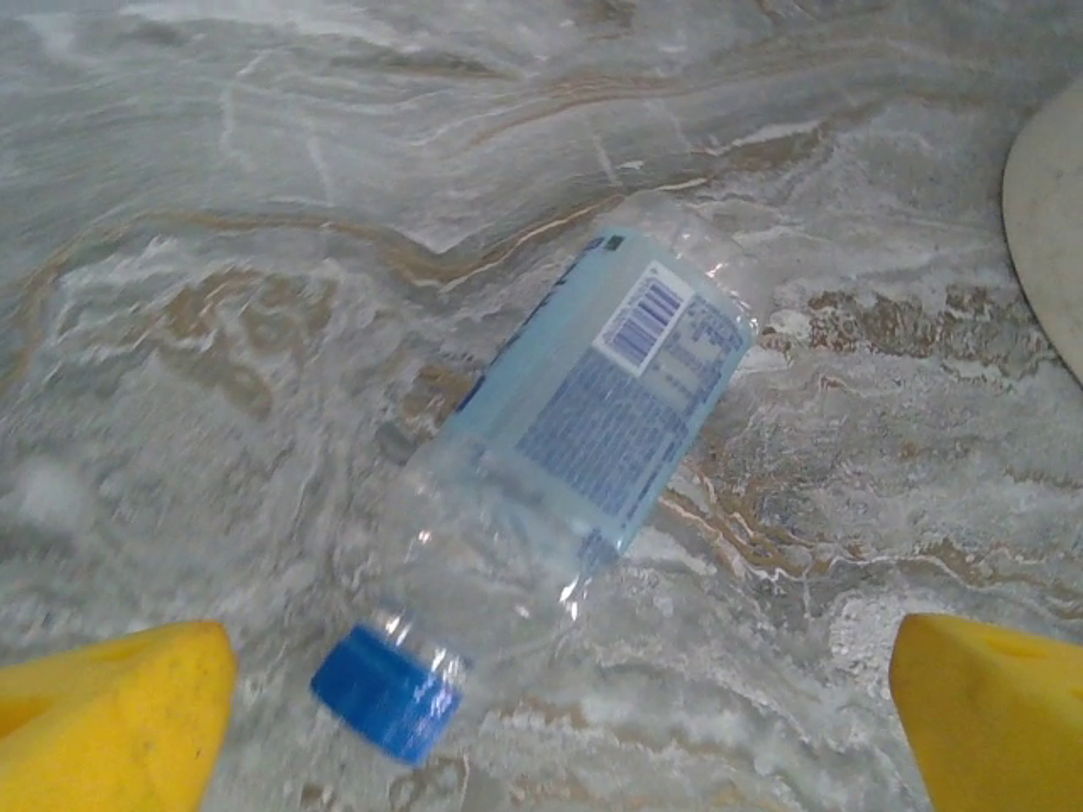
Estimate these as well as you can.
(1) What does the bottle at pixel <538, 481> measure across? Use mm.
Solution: 52 millimetres
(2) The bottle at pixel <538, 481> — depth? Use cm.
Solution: 15.4 centimetres
